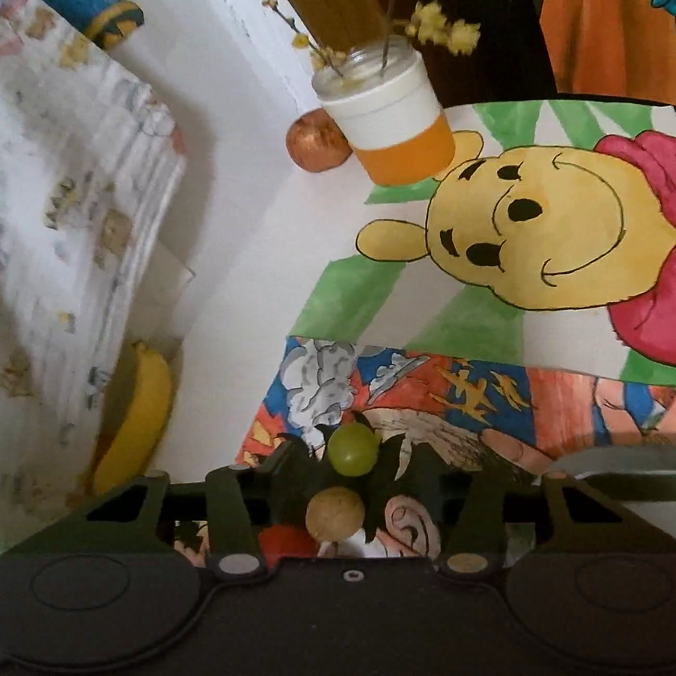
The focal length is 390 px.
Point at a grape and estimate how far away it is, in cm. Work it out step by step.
Location: (352, 450)
Opposite edges: (337, 473), (368, 427)
Apparent size = √((368 - 337)² + (473 - 427)²) = 55 px
Actual size ≈ 2.7 cm
Distance from the camera = focal length · actual size / apparent size = 390 · 2.7 / 55 = 19.1 cm
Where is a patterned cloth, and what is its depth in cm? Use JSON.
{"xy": [38, 218], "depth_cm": 18.0}
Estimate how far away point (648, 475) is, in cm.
11.7
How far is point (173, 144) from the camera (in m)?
0.25
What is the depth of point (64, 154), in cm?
17.7
